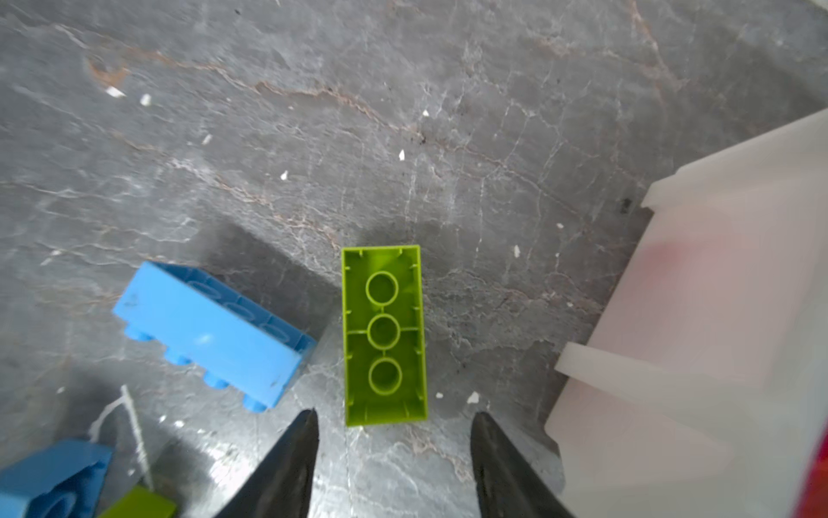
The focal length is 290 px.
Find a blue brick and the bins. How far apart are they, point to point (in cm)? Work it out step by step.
Blue brick: pixel (210, 331), depth ~ 10.0 cm
Bins: pixel (694, 292), depth ~ 10.4 cm
Gap across the image ~ 17.3 cm
Depth gap = 10.4 - 10.0 = 0.4 cm
Total distance = sqrt(gap across the image**2 + depth gap**2) = sqrt(17.3**2 + 0.4**2) = 17.3 cm
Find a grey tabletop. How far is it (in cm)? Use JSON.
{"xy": [447, 112], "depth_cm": 14.8}
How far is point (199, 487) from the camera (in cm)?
12.4
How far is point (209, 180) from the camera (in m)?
0.136
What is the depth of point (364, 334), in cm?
11.7
